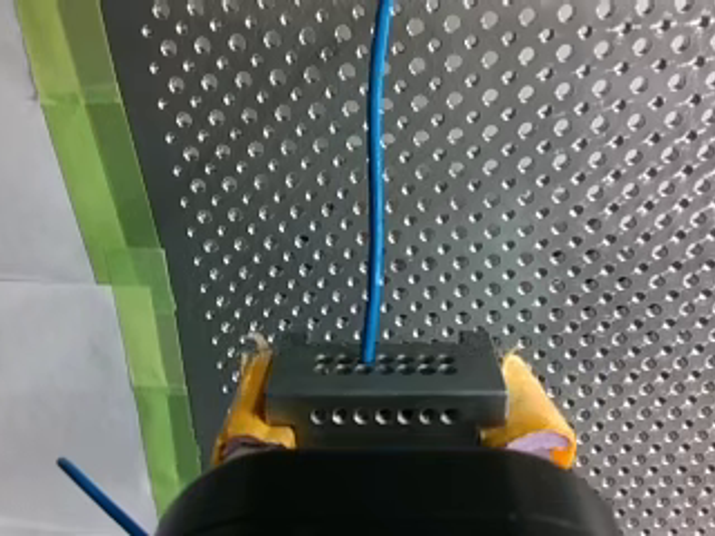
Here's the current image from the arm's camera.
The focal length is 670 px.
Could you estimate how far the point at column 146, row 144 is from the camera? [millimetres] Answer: Measured from the camera, the point at column 146, row 144 is 414 mm away.
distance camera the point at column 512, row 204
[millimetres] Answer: The estimated depth of the point at column 512, row 204 from the camera is 406 mm.
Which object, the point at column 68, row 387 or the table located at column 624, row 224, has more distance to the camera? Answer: Given the point at column 68, row 387 and the table located at column 624, row 224, the farther one from the lens is the point at column 68, row 387.
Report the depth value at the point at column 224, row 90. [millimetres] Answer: The point at column 224, row 90 is at a depth of 396 mm.
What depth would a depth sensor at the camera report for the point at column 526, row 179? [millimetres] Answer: From the viewpoint of this photo, the point at column 526, row 179 is 399 mm away.
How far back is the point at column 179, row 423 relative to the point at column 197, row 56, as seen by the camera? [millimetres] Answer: Measured from the camera, the point at column 179, row 423 sits behind the point at column 197, row 56 by 113 mm.
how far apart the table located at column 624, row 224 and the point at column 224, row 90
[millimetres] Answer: The segment joining the table located at column 624, row 224 and the point at column 224, row 90 has a length of 251 mm.
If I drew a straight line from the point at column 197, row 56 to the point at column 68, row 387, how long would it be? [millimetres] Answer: A string stretched from the point at column 197, row 56 to the point at column 68, row 387 would measure 268 mm.
